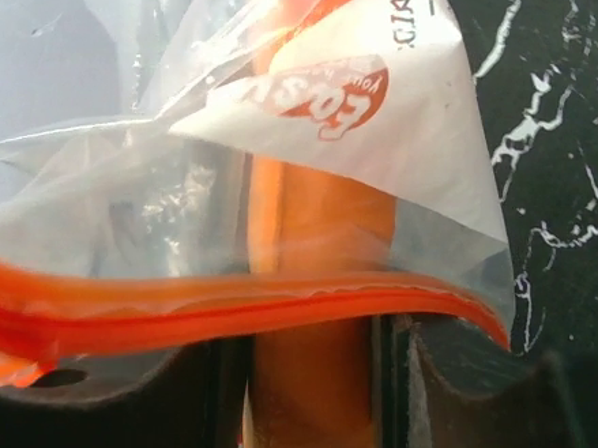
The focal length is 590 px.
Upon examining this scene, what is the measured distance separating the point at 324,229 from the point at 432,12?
0.047 metres

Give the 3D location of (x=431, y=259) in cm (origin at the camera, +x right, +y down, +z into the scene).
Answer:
(2.6, 0.7, 11.6)

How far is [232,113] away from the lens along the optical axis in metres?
0.108

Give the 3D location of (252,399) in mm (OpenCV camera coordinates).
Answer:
(-9, 34, 116)

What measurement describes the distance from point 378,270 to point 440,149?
2.7 centimetres

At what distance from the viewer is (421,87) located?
110mm

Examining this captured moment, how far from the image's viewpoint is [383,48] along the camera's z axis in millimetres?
110

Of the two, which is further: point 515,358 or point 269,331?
point 269,331

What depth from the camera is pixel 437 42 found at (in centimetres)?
10.9

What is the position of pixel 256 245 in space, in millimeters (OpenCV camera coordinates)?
(-8, 4, 110)

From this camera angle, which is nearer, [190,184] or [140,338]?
[140,338]

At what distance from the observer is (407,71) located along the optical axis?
10.9 centimetres

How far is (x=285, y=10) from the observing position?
0.117 m

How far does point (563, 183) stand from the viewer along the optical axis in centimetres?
29.7

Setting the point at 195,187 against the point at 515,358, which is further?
the point at 195,187

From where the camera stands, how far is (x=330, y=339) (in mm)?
109

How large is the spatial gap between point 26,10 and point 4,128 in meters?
0.114

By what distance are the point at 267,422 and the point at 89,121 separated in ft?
1.841

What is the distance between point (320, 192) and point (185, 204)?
2.7 centimetres

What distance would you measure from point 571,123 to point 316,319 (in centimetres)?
24.7

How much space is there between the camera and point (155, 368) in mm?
81
